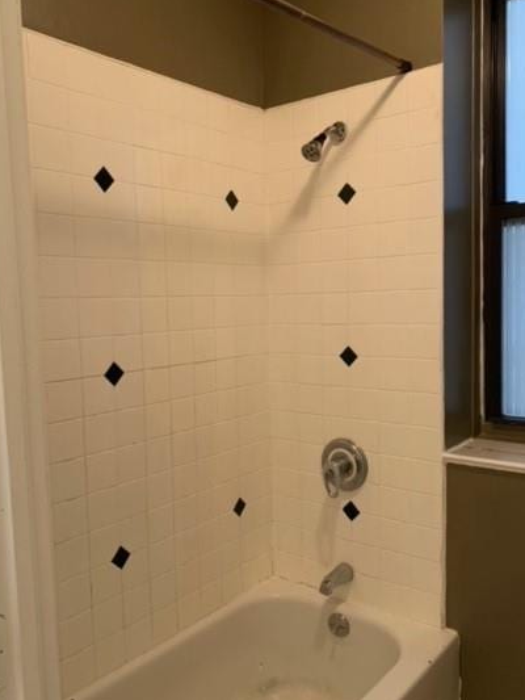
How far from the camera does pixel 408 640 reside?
1942 millimetres

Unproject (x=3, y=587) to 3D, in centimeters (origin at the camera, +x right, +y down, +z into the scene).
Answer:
(-27, 25, 66)

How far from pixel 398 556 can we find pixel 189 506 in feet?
2.32

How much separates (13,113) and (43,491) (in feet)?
1.33

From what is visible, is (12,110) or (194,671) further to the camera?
(194,671)

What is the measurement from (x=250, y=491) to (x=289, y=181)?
1.11 m

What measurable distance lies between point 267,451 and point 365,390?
468 millimetres

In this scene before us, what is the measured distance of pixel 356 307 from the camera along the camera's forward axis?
6.88 ft

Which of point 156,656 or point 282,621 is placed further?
point 282,621

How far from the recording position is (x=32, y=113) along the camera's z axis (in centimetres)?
156

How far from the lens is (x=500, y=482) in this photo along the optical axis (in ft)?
6.13

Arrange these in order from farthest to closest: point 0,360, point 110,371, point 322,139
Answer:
point 322,139 → point 110,371 → point 0,360

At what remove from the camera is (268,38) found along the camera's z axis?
88.9 inches

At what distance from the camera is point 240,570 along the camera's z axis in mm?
2228

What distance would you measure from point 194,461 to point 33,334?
1389 millimetres

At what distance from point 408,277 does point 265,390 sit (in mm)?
678

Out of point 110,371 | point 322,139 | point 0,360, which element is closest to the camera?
point 0,360

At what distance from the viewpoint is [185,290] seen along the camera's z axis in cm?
197

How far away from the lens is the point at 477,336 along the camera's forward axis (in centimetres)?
212

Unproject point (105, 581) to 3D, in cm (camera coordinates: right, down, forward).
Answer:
(-44, 65, 175)

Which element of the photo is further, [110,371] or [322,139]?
[322,139]

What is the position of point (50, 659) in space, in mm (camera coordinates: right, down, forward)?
(-243, 355, 711)

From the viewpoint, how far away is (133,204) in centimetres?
181
